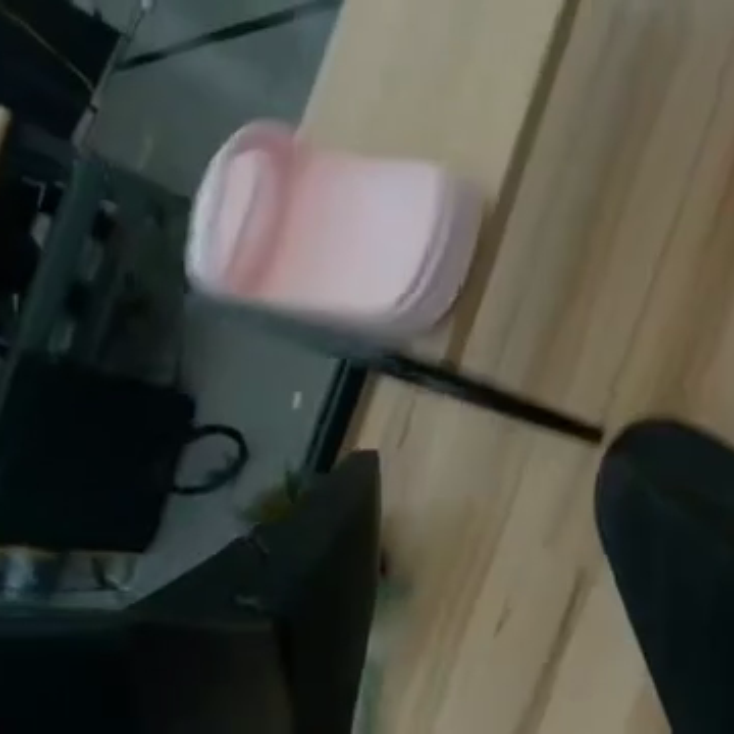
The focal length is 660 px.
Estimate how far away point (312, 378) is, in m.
2.007
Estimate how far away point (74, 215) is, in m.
2.351
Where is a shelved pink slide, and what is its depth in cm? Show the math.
Position in the image: (331, 229)
Opposite edges: (306, 327), (352, 156)
Span in the image = √((352 − 306)² + (327 − 156)²) = 177 px
Physical span ≈ 9.2 cm
Distance from the camera = focal length × physical span ÷ span in the image = 660 × 9.2 ÷ 177 = 34.3 cm
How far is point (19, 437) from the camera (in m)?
2.056
